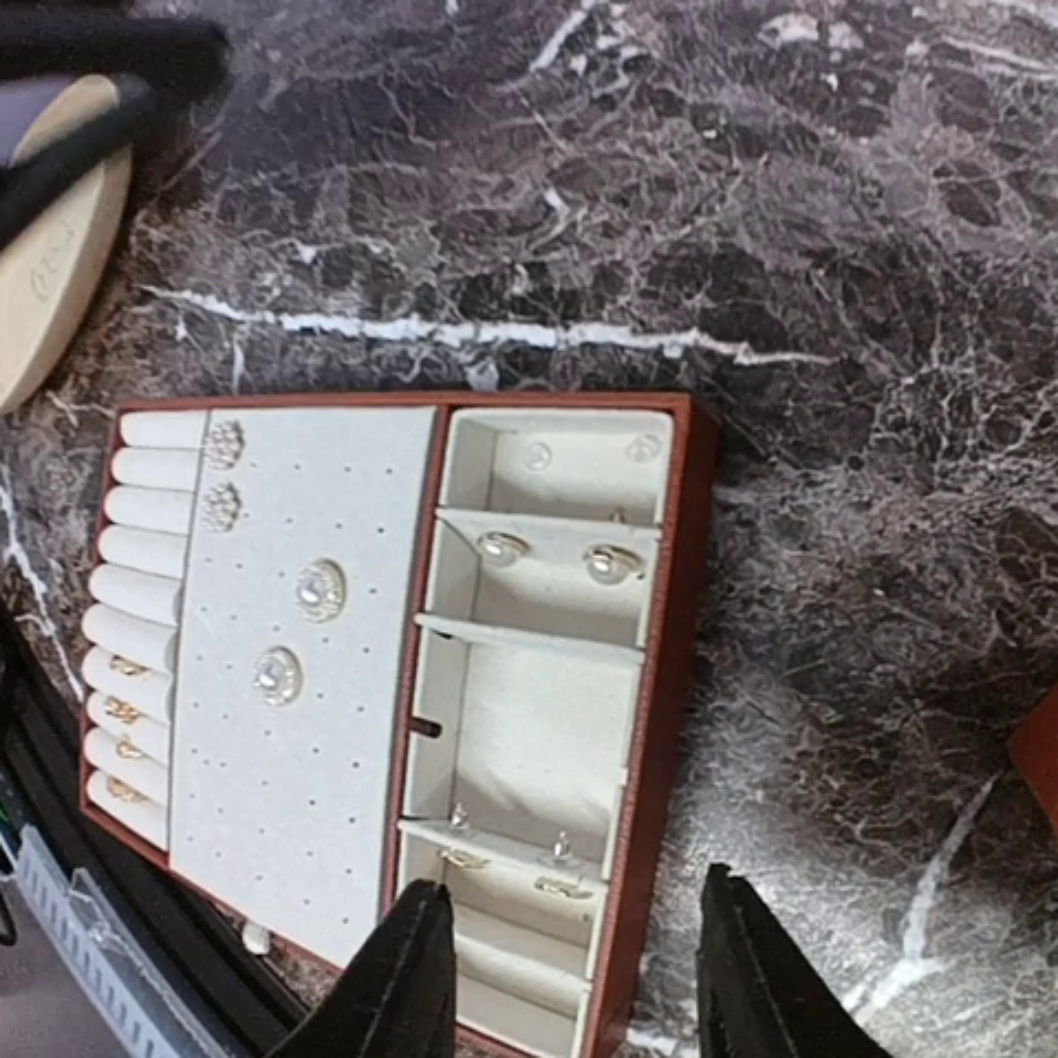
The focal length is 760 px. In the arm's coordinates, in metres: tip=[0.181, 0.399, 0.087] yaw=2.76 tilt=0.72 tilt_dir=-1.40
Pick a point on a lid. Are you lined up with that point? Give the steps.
Lid: pixel (14, 320)
Going straight down, the gripper lands at: (715, 807)
Offset right in the image ≈ -0.377 m
Offset up in the image ≈ 0.207 m
Image right, in the arm's axes = (cos(yaw), sin(yaw)) = (cos(2.76), sin(2.76)) = (-0.928, 0.372)
Image up, in the arm's axes = (-sin(yaw), cos(yaw)) = (-0.372, -0.928)
Move = offset right * image right + offset up * image up = -0.377 * (-0.928, 0.372) + 0.207 * (-0.372, -0.928) = (0.273, -0.332) m
Goal = tip + move = (0.181, 0.399) + (0.273, -0.332) = (0.454, 0.067) m
Length of the move = sqrt(0.273^2 + (-0.332)^2) = 0.430 m
Lined up (within 0.02 m)? 0.430 >= 0.02, so no
